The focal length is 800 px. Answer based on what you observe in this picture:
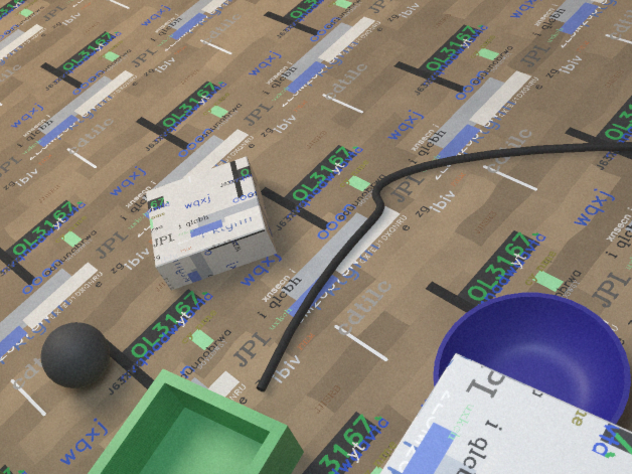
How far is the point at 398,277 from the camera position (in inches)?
20.70

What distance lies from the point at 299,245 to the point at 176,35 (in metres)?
0.310

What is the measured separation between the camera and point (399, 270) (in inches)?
20.83

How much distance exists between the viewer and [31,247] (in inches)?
24.92

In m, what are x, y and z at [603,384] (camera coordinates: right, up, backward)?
(0.157, -0.081, -0.430)

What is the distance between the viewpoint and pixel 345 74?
0.670 m

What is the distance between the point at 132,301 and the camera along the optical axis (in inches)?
22.48

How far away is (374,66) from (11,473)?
1.348 ft

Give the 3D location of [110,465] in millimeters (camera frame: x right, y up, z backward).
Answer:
(-117, -130, -454)

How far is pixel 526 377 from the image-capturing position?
1.487 feet

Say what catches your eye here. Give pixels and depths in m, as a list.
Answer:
- box [208,223]: 0.559 m
- ball [74,355]: 0.504 m

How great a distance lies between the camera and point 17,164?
2.310 feet

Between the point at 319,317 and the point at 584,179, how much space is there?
203 millimetres

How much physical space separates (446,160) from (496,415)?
0.372 metres

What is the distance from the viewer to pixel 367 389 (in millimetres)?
479
